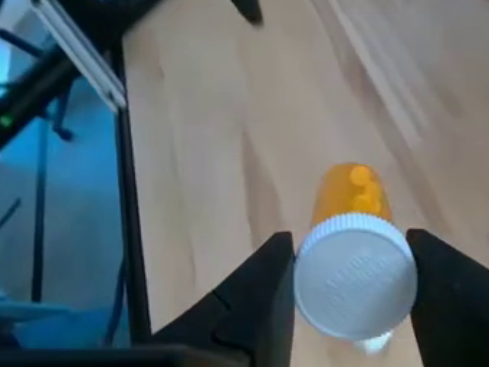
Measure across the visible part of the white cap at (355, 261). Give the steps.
Actual size ~ 2.6 cm
Endpoints: (355, 213), (355, 340)
Size in pixels = 340 - 213 = 127 px
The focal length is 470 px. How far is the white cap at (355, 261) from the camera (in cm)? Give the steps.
Distance = focal length * actual size / size in pixels = 470 * 2.6 / 127 = 9.6 cm
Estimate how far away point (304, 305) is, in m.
0.092
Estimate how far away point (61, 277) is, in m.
1.832
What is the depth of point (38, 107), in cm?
58.6
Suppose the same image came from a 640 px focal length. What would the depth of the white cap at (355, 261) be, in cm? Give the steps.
Distance = focal length * actual size / size in pixels = 640 * 2.6 / 127 = 13.1 cm
